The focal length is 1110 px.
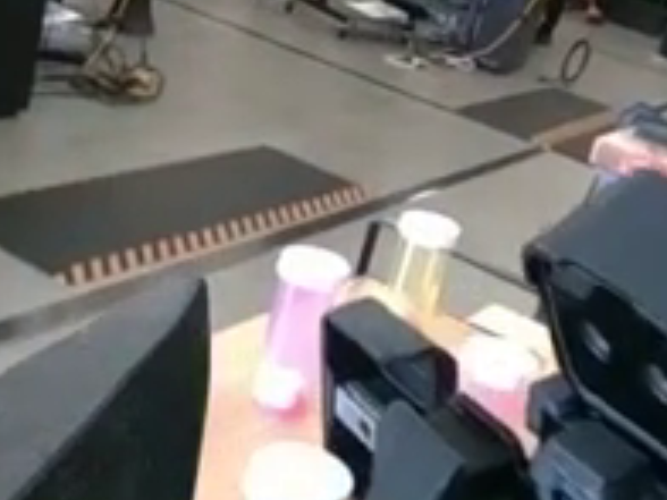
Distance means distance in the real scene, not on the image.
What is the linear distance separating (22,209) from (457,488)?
9.521ft

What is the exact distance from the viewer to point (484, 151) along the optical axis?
4.48m

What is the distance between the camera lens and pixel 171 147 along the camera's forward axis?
3.73 meters

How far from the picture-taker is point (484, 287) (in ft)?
10.51

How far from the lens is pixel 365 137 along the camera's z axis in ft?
14.05

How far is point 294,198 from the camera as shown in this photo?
11.640ft

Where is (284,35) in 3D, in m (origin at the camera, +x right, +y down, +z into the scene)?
(-0.242, -1.085, 5.517)

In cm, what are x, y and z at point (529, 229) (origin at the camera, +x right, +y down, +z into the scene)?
(66.7, -7.3, 372.1)

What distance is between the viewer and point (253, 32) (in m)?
5.45

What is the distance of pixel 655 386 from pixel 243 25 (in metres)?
5.47

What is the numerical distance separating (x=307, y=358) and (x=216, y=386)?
0.04 meters

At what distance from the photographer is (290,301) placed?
420mm

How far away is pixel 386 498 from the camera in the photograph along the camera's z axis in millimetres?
244

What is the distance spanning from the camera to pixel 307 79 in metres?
4.90

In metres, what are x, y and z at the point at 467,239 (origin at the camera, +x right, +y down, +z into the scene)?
(0.434, -0.037, 3.520)

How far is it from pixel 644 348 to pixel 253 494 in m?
0.12

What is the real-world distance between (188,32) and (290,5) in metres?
1.12
